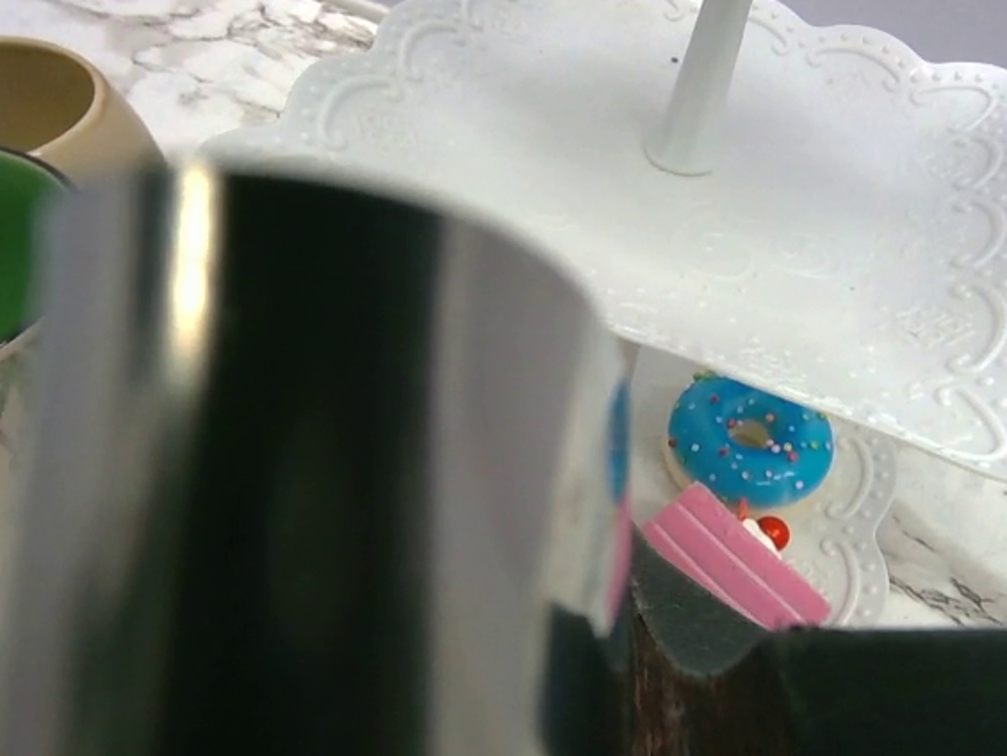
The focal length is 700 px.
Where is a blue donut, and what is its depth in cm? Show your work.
Location: (774, 473)
Opposite edges: (671, 419), (824, 477)
Size in the image = √((824 − 671)² + (477 − 419)²) = 164 px
Physical size ≈ 6.4 cm
Distance = focal length × physical size / size in the image = 700 × 6.4 / 164 = 27.3 cm
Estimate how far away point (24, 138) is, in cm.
30.3
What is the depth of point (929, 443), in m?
0.141
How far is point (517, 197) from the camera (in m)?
0.195
